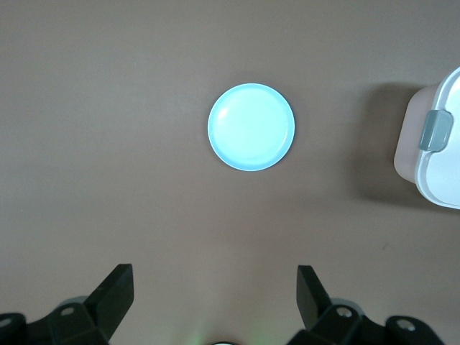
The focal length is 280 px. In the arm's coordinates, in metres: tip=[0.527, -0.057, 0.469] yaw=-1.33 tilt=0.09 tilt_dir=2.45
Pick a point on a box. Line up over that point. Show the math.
Box: at (434, 144)
Spot straight below the gripper: (242, 173)
Error right in the image: about 0.313 m
Error up in the image: about 0.068 m
Image right, in the arm's axes = (cos(yaw), sin(yaw)) = (cos(-1.33), sin(-1.33)) = (0.238, -0.971)
Image up, in the arm's axes = (-sin(yaw), cos(yaw)) = (0.971, 0.238)
Move = error right * image right + error up * image up = 0.313 * (0.238, -0.971) + 0.068 * (0.971, 0.238) = (0.141, -0.288) m
New position = tip + move = (0.527, -0.057) + (0.141, -0.288) = (0.668, -0.345) m
Length of the move = sqrt(0.141^2 + (-0.288)^2) = 0.321 m
Lined up before the move (within 0.02 m)? 0.321 >= 0.02, so no
